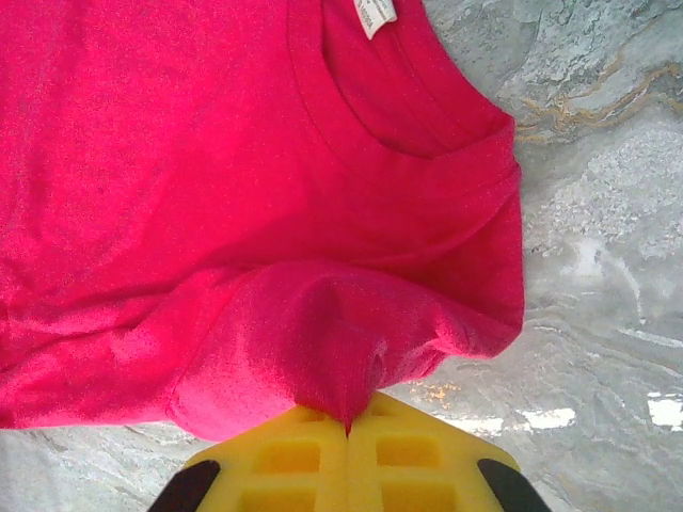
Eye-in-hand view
Tell me the distance from the camera to the white tag seen at (376, 15). In meters, please. No need to be exact. about 0.20 meters
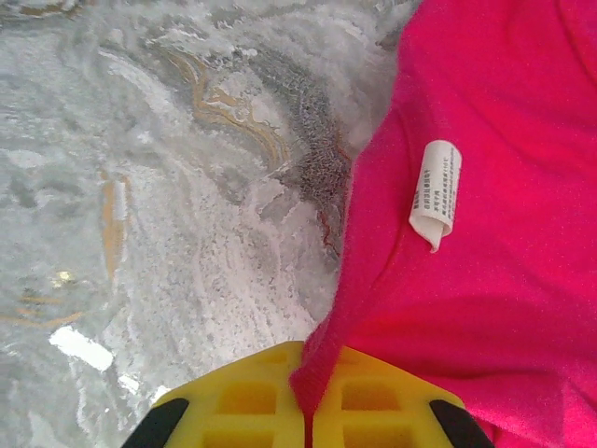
Tell me the distance from the camera to pixel (507, 17). In meters, please. No need to be exact. about 0.21 meters
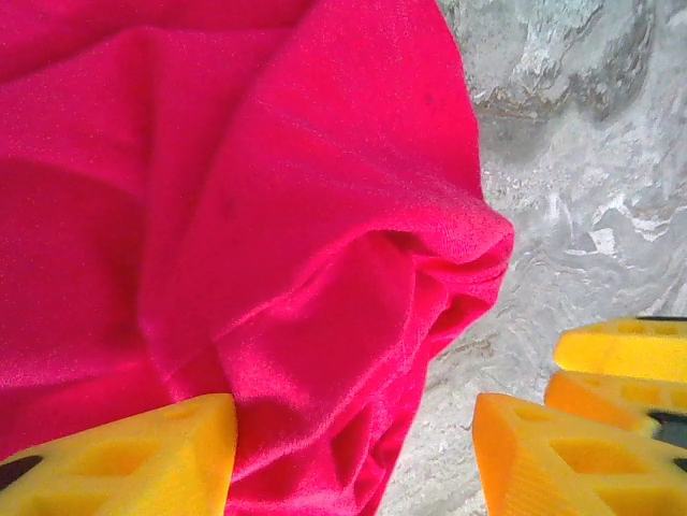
Tell me the distance from the camera to the t-shirt seen at (268, 247). In meters, please. No need to be exact. about 0.11 meters
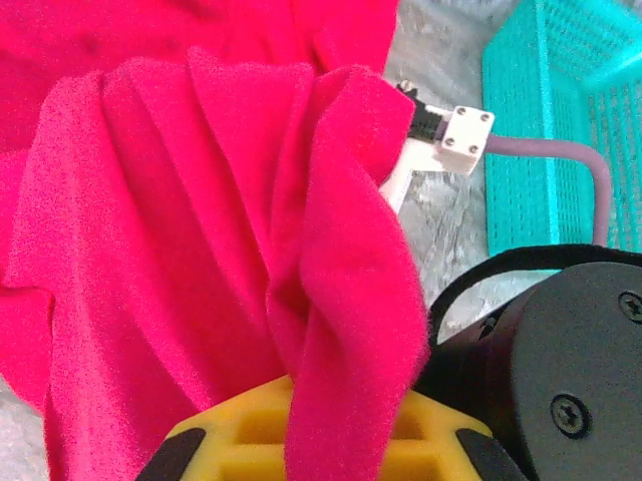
Tell me the distance from the camera to the inside-out t-shirt seen at (200, 251). In meters, please. No need to be exact. about 0.13 meters
